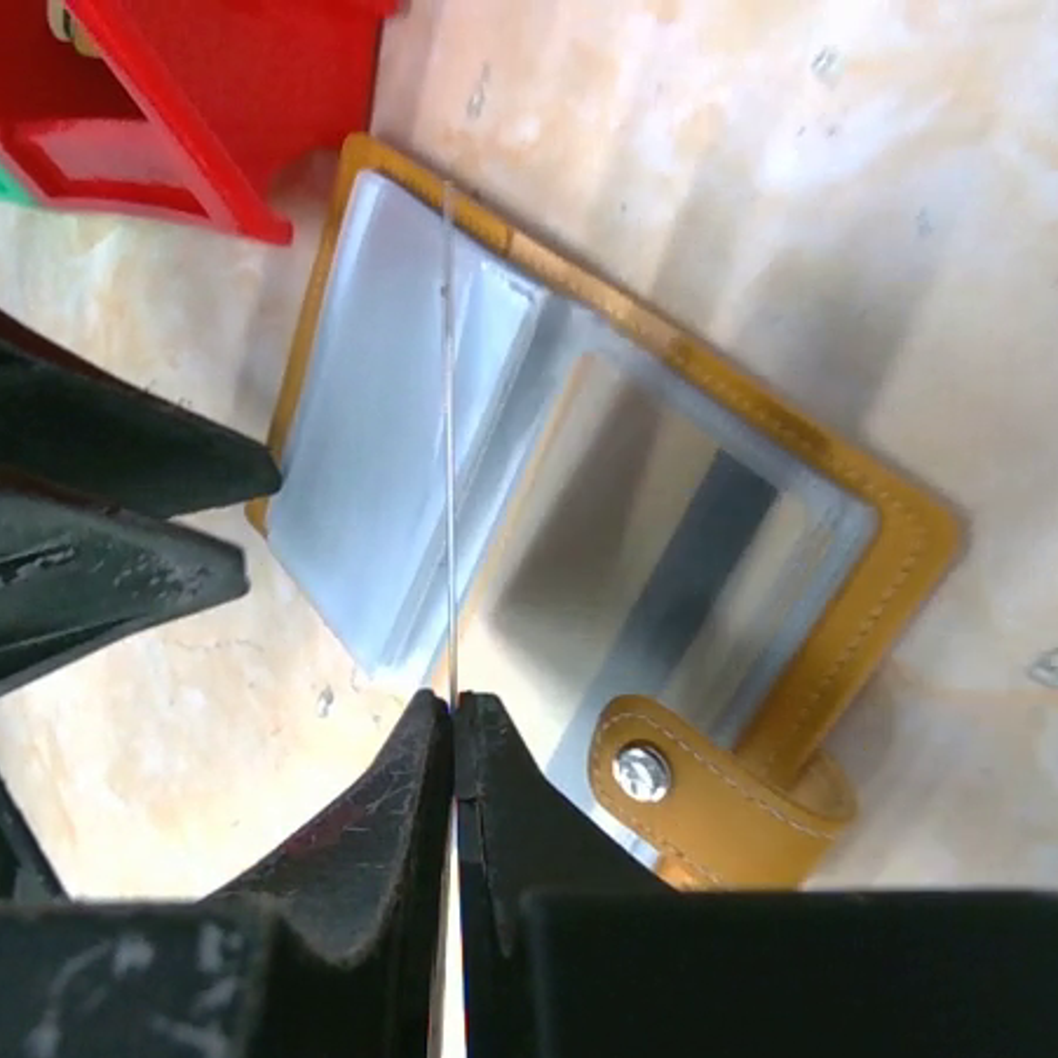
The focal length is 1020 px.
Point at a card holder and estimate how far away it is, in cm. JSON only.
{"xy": [704, 561], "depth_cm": 16.3}
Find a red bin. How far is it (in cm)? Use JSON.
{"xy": [111, 158], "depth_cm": 24.9}
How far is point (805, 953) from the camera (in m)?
0.033
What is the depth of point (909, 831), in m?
0.151
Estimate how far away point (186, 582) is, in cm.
21.6
